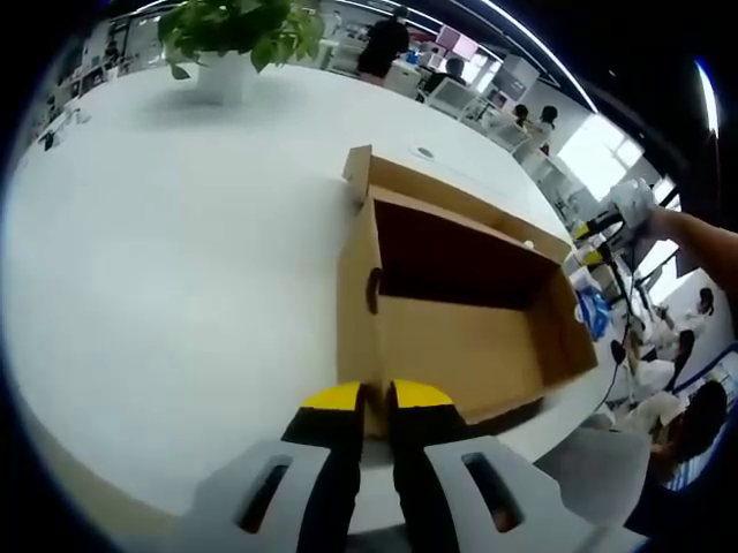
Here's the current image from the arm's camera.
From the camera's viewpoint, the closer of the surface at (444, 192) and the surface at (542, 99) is the surface at (444, 192).
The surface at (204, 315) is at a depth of one hundred fifty-seven millimetres.
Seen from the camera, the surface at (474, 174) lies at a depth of five hundred fifty millimetres.
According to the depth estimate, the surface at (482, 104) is two thousand five hundred ninety-three millimetres from the camera.
